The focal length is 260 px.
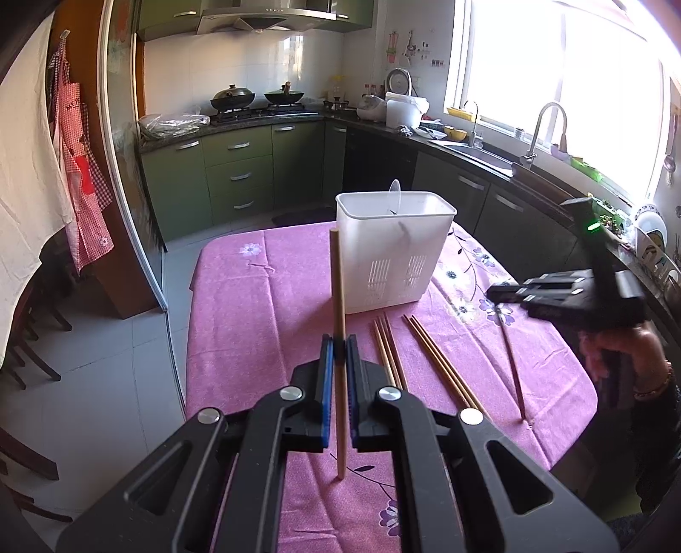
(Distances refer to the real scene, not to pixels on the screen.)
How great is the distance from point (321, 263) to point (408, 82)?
5.235 ft

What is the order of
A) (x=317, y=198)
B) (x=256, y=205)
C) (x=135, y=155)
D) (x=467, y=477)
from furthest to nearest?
(x=317, y=198) → (x=256, y=205) → (x=135, y=155) → (x=467, y=477)

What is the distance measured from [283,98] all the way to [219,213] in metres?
0.967

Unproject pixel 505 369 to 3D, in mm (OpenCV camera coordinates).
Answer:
(241, 130, 305)

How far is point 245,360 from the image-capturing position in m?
0.303

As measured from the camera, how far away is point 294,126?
61.28 inches

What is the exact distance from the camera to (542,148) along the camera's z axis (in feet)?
3.128

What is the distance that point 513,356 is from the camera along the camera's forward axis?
320mm

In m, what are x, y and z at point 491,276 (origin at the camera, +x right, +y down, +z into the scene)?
(0.307, -0.005, 0.460)

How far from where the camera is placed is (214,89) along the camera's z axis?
1454 mm

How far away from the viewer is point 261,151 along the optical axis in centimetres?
155.9

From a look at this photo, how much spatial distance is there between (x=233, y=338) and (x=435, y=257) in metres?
0.293

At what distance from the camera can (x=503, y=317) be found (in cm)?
37.9

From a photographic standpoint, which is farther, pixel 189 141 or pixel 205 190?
pixel 205 190

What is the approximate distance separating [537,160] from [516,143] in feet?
0.529

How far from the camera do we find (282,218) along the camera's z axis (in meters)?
1.953

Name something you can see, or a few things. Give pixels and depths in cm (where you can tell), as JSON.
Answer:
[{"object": "chopstick", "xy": [339, 323]}, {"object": "pale spoon", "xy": [396, 194], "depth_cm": 32.1}]

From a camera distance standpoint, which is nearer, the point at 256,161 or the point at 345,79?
the point at 256,161
